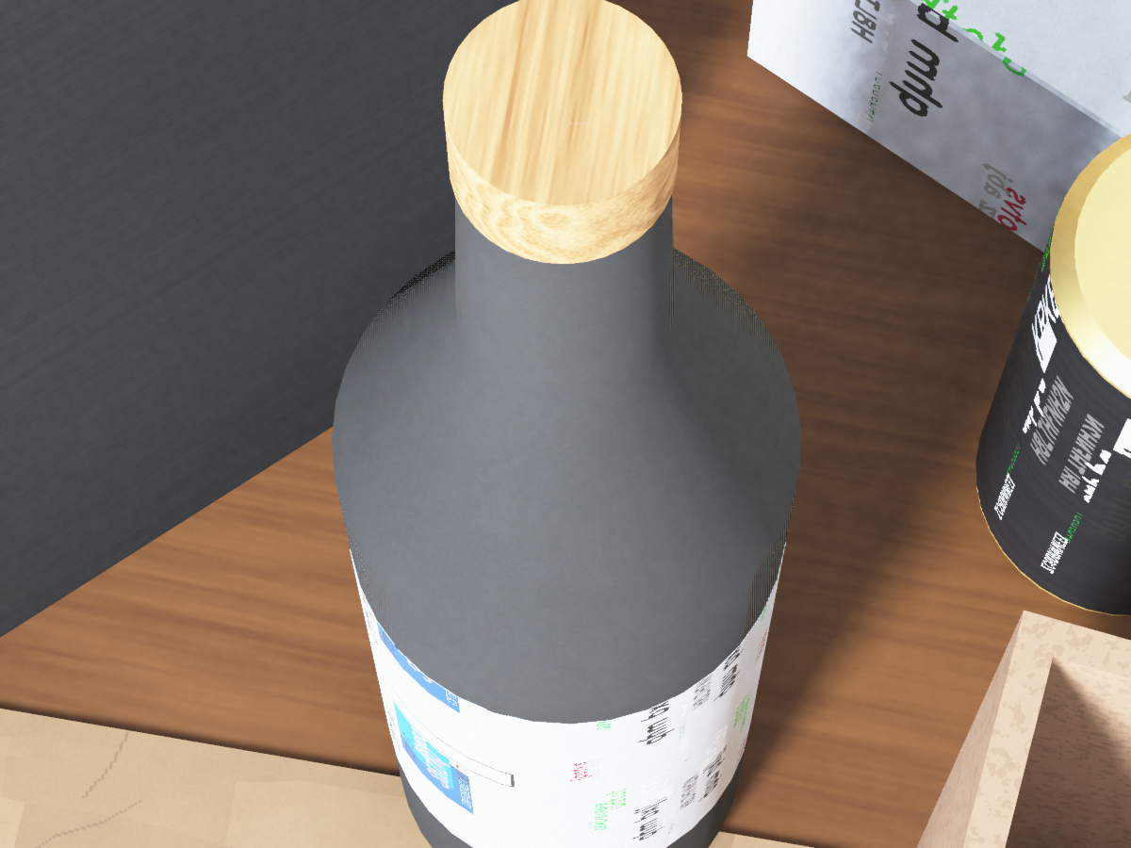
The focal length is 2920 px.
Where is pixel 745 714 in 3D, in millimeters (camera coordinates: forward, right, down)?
(561, 34, 56)

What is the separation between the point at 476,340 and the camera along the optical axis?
413 millimetres

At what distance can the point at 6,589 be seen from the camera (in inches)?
25.01

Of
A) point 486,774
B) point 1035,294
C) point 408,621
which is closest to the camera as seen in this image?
point 408,621

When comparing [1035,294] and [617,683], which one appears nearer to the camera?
[617,683]

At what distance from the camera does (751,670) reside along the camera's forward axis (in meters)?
0.530

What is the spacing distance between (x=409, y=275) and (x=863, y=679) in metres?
0.136

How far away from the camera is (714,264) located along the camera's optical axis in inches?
27.19

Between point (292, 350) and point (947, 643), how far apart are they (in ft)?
0.529

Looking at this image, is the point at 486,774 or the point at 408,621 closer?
the point at 408,621

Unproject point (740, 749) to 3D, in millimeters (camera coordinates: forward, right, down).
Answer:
(590, 35, 66)

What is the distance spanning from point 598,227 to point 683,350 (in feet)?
0.207

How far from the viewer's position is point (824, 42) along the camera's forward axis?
68.0 cm

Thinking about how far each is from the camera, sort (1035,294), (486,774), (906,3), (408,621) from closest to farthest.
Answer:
(408,621)
(486,774)
(1035,294)
(906,3)

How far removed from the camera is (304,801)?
64.1cm

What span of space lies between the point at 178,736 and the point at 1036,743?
0.214 metres

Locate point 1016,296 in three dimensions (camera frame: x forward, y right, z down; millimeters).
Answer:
(687, 106, -30)

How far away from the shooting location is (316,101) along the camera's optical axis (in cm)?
53.9

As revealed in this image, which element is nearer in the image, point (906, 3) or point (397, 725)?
point (397, 725)

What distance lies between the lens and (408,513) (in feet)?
1.479

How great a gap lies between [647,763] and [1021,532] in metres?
0.148

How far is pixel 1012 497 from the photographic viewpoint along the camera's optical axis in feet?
2.080

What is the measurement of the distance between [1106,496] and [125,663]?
22.1cm
